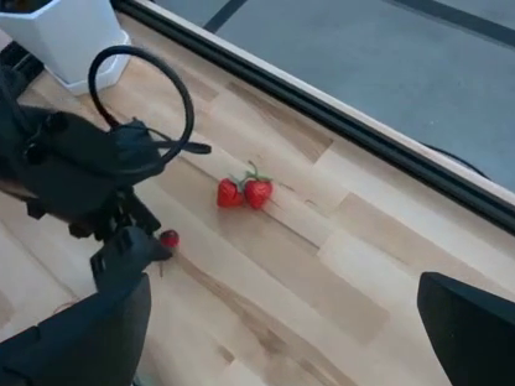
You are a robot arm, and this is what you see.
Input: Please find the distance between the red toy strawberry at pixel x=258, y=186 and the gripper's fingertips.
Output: Approximately 34.8 centimeters.
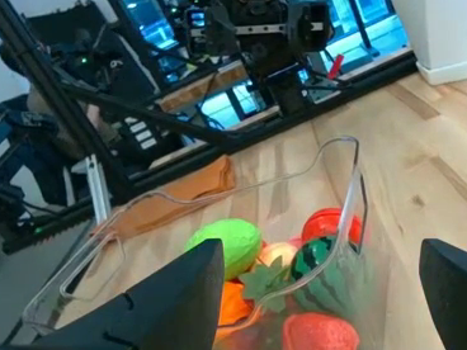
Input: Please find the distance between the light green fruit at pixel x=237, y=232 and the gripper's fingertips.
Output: Approximately 22.3 centimeters.
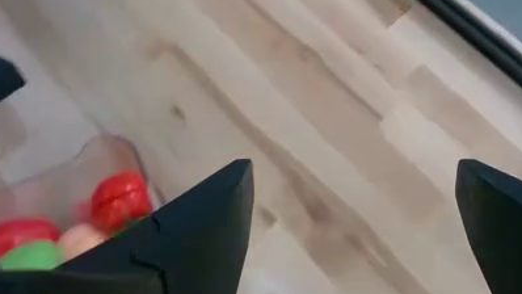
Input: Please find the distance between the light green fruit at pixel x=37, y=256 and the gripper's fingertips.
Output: Approximately 33.0 centimeters.
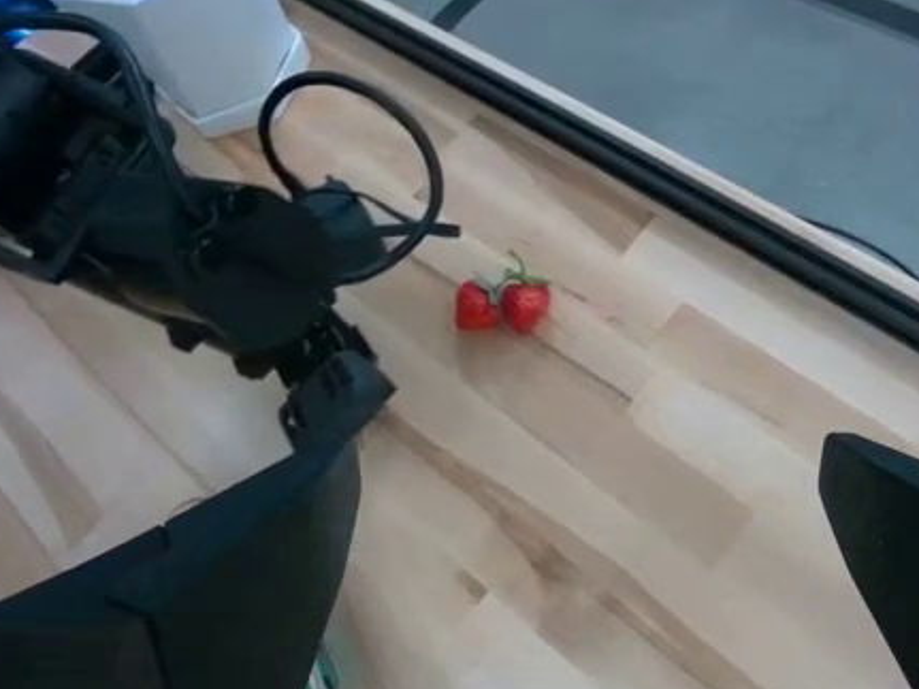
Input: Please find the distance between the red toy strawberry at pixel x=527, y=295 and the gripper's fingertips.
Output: Approximately 34.7 centimeters.
